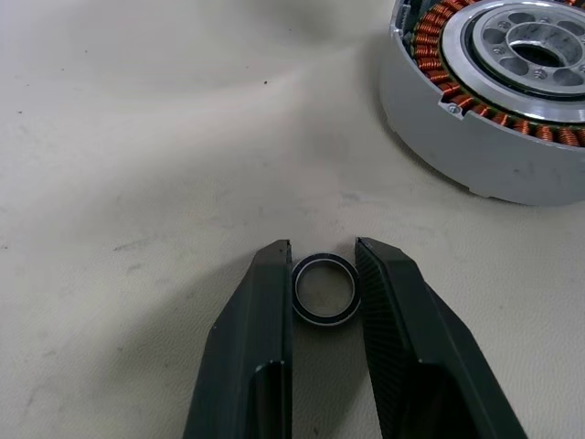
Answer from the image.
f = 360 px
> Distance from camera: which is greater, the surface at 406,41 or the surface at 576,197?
surface at 406,41
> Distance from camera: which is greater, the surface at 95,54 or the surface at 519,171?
surface at 95,54
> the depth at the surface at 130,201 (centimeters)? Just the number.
11.3
